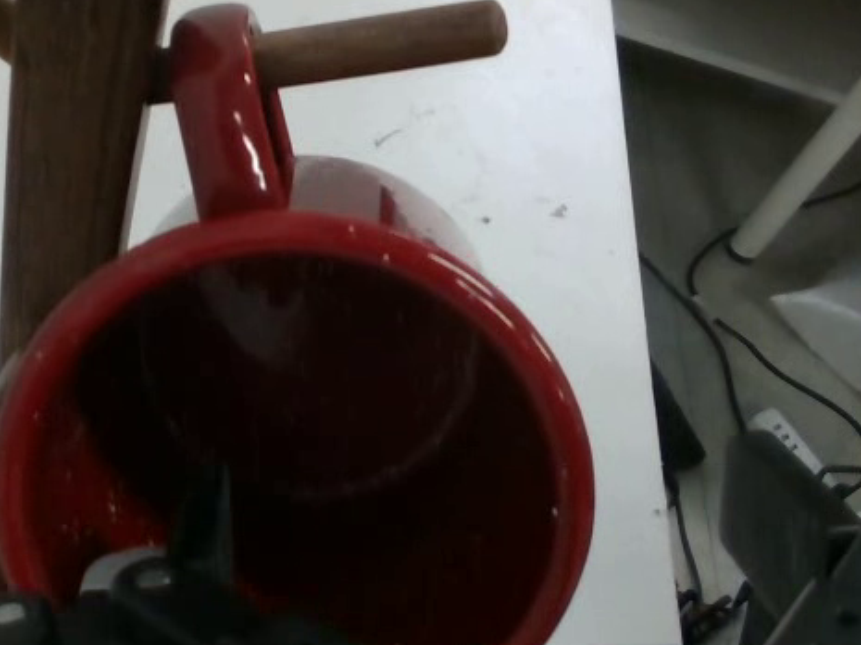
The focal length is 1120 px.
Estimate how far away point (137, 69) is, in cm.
18.4
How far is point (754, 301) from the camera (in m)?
1.381
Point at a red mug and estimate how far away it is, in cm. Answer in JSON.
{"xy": [311, 341], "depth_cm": 25.0}
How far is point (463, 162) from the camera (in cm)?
59.5
